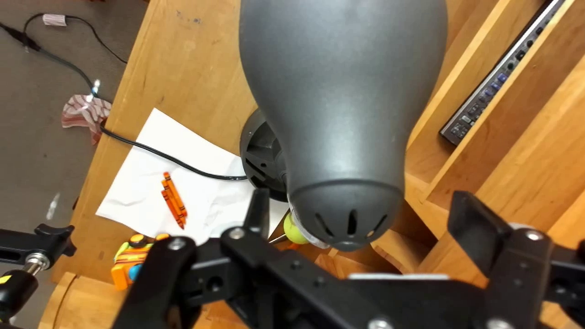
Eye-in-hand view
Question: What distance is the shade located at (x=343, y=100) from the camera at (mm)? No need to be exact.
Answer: Maybe 149 millimeters.

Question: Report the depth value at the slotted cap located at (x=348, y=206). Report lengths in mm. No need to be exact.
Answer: Roughly 144 millimeters from the viewpoint.

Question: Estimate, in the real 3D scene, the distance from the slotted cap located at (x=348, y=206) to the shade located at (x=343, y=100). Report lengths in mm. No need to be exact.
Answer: About 47 millimeters.

